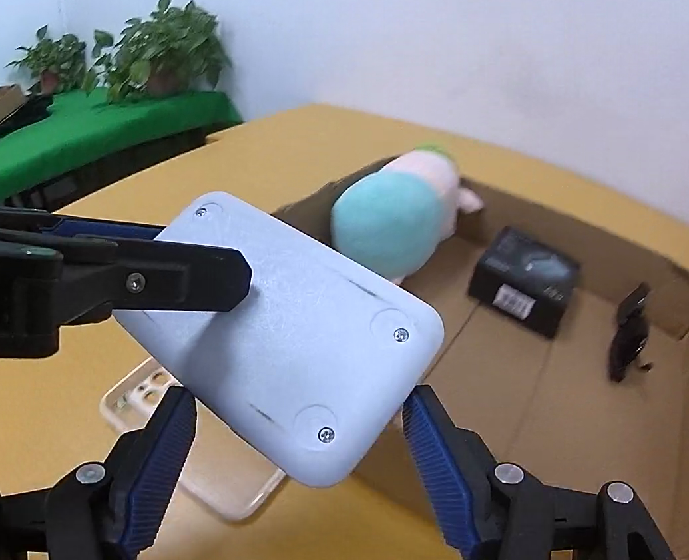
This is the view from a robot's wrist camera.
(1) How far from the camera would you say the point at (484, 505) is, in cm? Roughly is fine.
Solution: 7
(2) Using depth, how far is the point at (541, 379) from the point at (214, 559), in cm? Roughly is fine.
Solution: 29
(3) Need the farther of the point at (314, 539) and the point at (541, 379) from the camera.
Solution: point at (541, 379)
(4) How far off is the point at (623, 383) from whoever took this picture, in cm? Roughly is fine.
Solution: 32
